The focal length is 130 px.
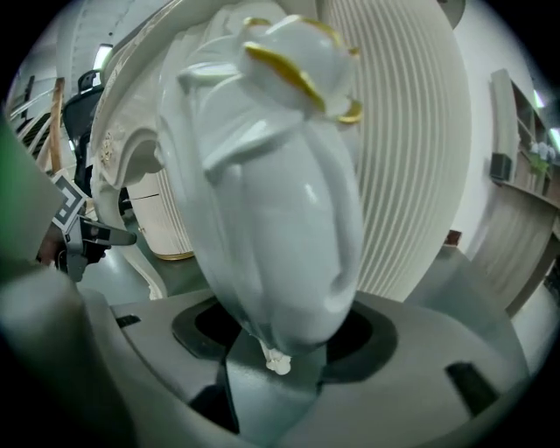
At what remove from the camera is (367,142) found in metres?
0.14

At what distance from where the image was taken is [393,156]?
0.13 metres

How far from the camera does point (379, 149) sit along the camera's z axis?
0.14 meters

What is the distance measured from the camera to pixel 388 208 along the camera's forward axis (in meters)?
0.15

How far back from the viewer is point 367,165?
0.15 meters

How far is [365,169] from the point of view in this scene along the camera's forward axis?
15.6 cm

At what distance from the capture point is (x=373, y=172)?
151 mm

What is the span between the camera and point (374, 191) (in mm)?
158

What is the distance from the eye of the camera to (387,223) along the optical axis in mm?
163
